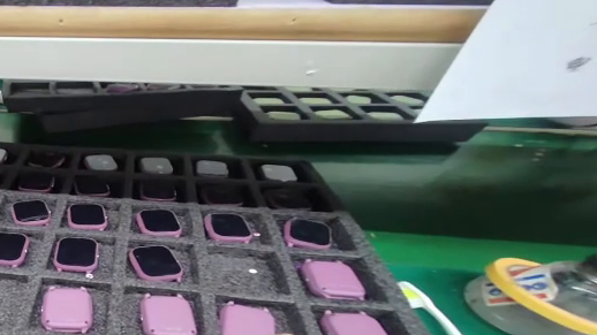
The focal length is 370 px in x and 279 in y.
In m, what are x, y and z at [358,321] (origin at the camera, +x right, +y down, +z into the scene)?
(0.050, 0.148, 0.325)

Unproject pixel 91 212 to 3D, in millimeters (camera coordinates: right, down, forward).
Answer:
(-171, 45, 339)

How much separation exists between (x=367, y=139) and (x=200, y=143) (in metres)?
0.233

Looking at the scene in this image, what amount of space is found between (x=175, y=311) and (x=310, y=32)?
0.237m

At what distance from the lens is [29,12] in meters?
0.208

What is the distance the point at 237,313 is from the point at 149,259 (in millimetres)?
86

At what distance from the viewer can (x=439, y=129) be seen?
0.784m

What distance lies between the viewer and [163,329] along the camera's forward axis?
242 millimetres

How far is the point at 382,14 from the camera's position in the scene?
0.284m

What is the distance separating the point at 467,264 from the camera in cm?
51.8

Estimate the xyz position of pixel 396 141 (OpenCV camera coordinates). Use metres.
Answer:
(0.123, -0.041, 0.755)

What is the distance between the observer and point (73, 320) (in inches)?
8.46

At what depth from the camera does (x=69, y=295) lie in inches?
9.20

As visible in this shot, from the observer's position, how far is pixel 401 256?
1.614 ft

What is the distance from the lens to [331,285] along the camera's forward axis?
1.161 feet
